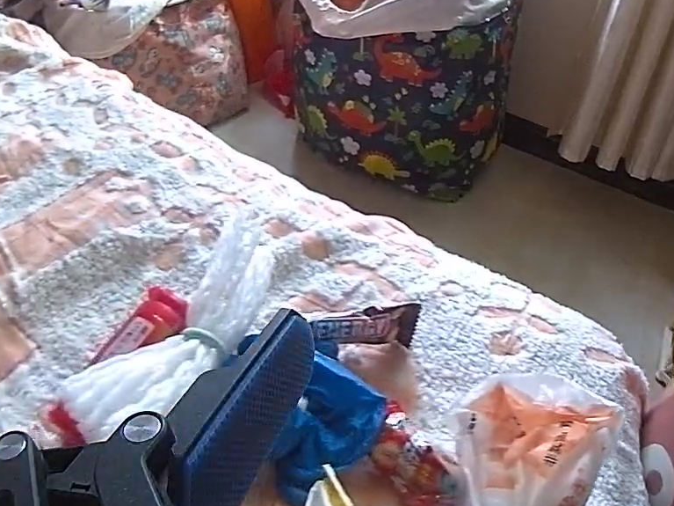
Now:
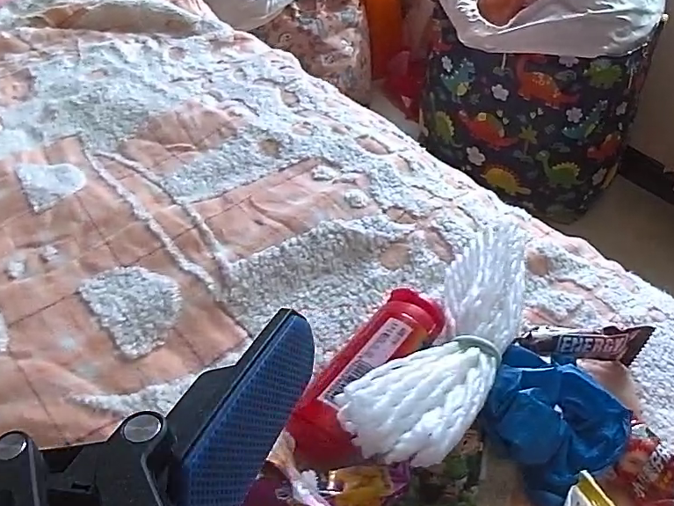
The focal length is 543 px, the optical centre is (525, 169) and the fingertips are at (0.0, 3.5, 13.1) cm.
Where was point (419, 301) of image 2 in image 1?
[167, 298]
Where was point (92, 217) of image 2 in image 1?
out of view
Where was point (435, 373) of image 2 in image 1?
[145, 367]
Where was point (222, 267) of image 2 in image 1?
[14, 285]
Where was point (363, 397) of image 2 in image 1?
[69, 391]
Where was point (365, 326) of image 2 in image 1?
[120, 327]
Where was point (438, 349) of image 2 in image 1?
[164, 343]
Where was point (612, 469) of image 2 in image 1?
[369, 461]
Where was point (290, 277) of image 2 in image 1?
[73, 288]
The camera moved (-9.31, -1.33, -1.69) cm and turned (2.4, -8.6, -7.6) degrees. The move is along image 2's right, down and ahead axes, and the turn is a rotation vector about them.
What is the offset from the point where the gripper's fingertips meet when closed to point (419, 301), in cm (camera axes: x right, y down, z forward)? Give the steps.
In image 1: (167, 298)
Lens distortion: too large to triangulate
Estimated depth ≈ 24.6 cm
Right of the camera ≈ -5.0 cm
Down from the camera ≈ 6.2 cm
From the fingertips = (right, down, depth) − fingertips = (-5.0, 6.2, 24.6) − (0.0, 3.5, 13.1) = (-5.0, 2.7, 11.5) cm
Is that point where the fingertips would close? no
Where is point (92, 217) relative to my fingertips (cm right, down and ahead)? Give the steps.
In image 1: out of view, so can't triangulate
Estimated depth ≈ 22.9 cm
Right of the camera ≈ -24.1 cm
Down from the camera ≈ 2.7 cm
From the fingertips = (right, down, depth) − fingertips = (-24.1, 2.7, 22.9) − (0.0, 3.5, 13.1) = (-24.1, -0.8, 9.8) cm
Is that point where the fingertips would close? no
